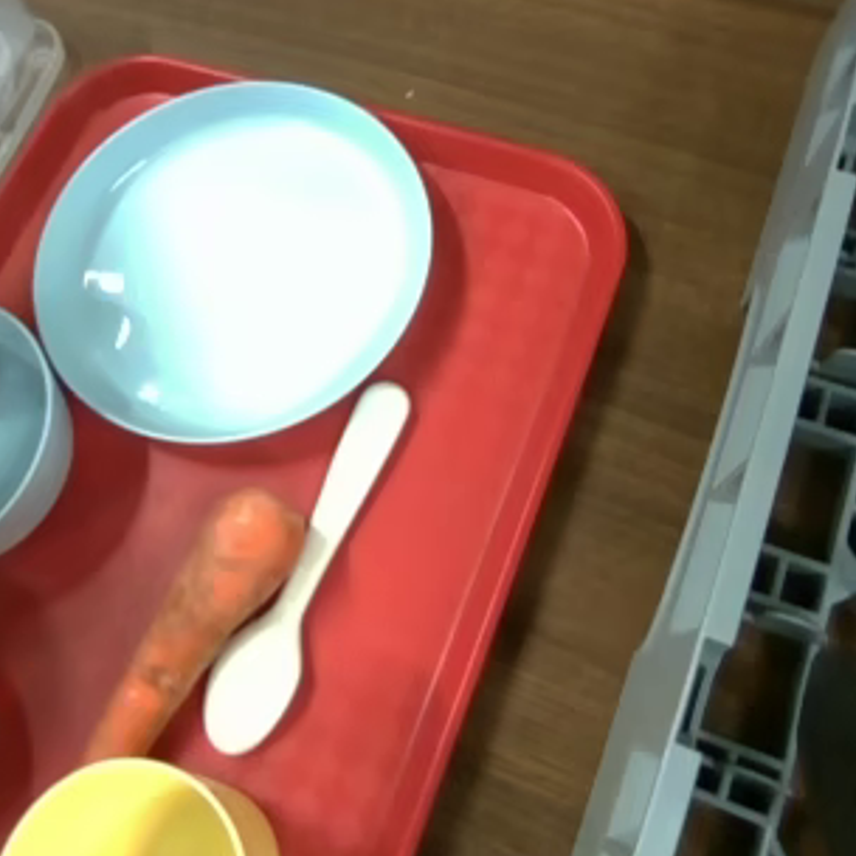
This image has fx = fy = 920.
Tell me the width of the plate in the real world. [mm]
around 182 mm

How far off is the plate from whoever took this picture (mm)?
around 428 mm

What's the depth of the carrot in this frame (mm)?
around 339 mm

